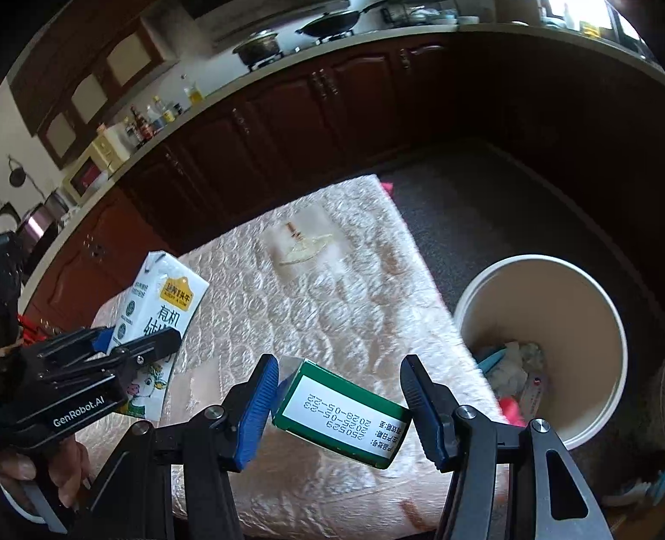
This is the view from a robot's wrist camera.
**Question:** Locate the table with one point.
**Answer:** (332, 315)

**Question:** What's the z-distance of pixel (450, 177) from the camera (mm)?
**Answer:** 1235

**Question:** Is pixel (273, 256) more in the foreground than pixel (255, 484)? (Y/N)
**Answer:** N

